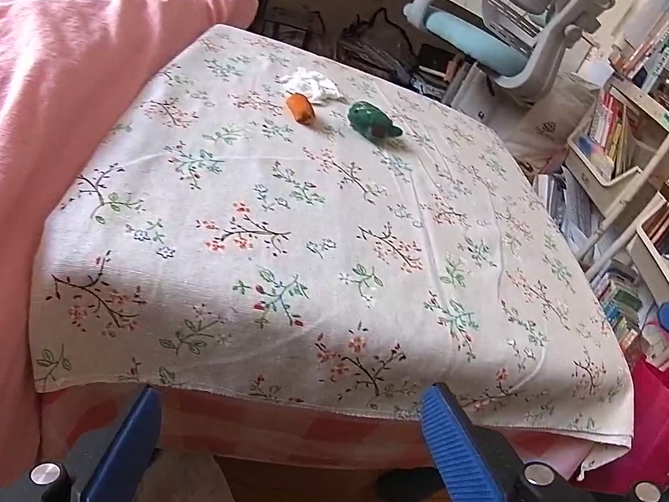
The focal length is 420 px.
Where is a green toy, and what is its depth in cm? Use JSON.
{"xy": [371, 119], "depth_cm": 40.4}
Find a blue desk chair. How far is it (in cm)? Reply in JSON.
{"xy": [516, 16], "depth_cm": 75.9}
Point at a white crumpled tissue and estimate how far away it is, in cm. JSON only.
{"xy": [310, 84], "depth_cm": 45.1}
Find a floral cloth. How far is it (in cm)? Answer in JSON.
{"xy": [326, 247], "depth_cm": 27.3}
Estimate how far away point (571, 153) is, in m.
0.964
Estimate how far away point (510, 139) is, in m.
1.083
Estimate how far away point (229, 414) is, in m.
0.337
